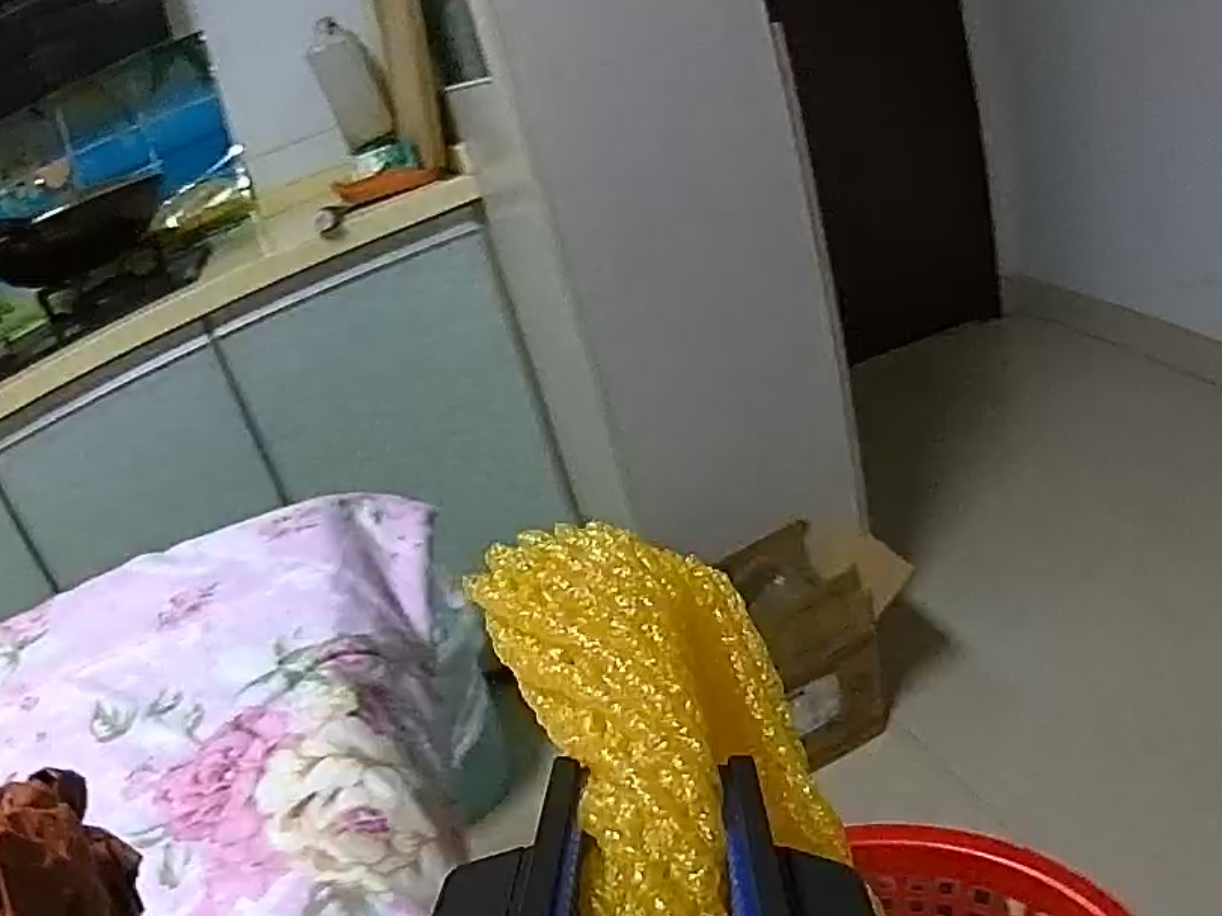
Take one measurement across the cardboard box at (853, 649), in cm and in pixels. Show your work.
Physical size ≈ 29.0 cm
Edge pixels: (796, 522), (886, 721)
Size in pixels = √((886 − 796)² + (721 − 522)²) = 218 px
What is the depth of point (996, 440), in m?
1.764
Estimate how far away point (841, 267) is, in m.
2.092
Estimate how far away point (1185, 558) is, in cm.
133.3
